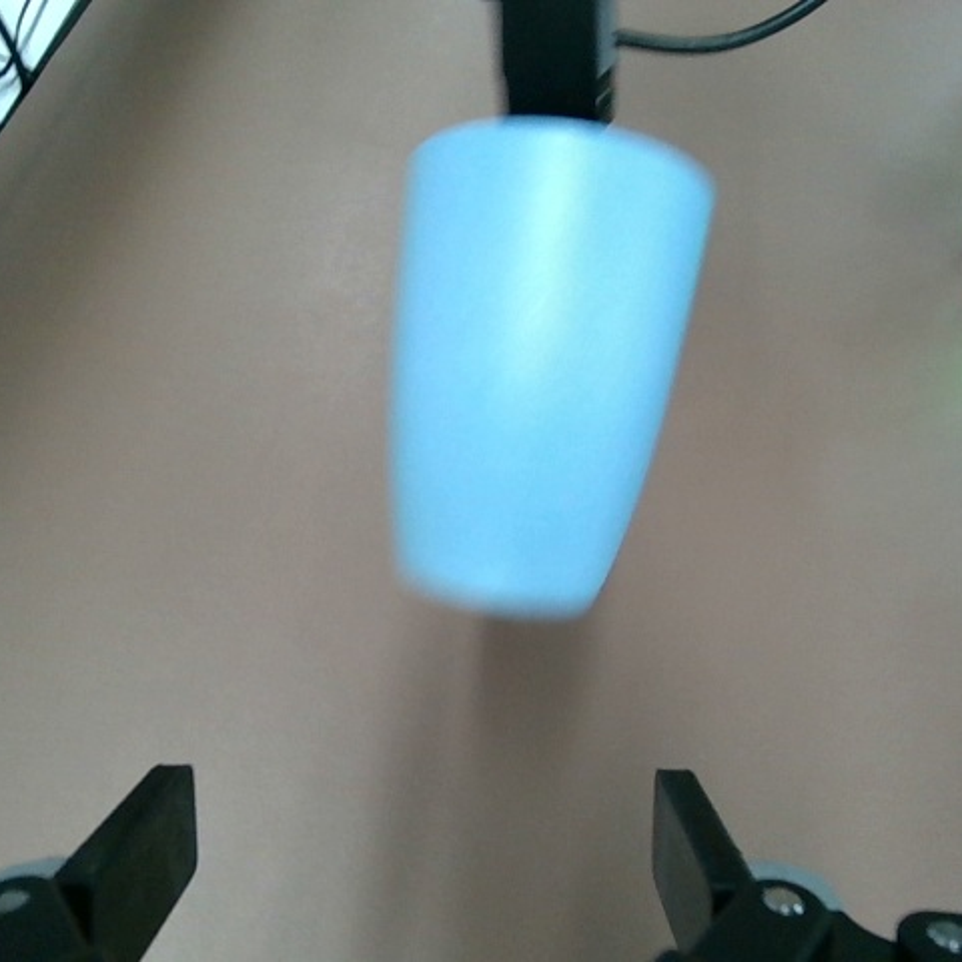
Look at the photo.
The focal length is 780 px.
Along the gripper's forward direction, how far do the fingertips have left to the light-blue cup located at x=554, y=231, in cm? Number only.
8.0
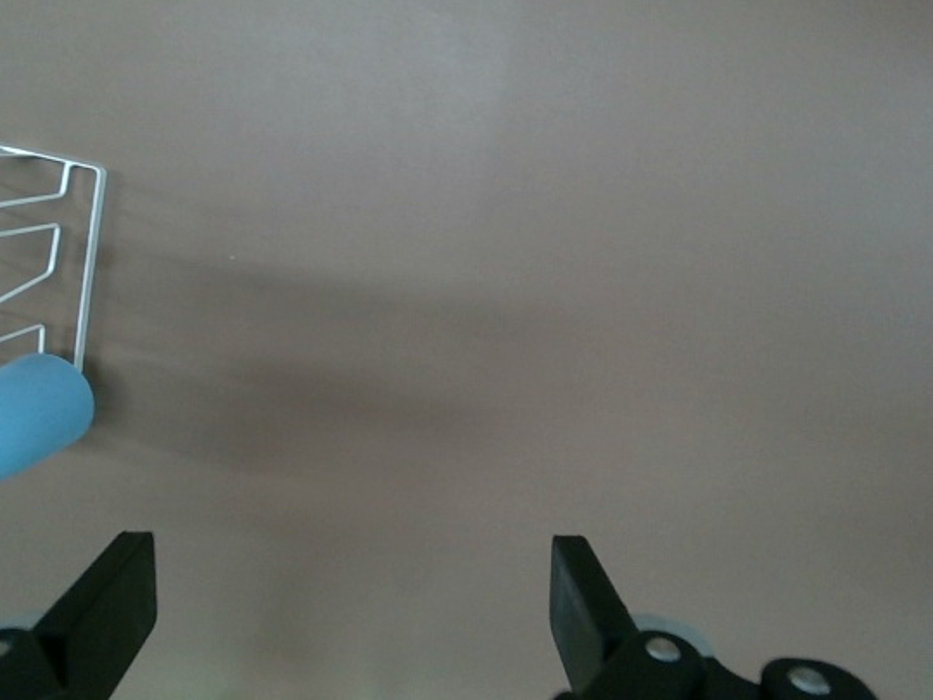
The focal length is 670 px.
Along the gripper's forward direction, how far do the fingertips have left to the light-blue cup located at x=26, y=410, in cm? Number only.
31.6
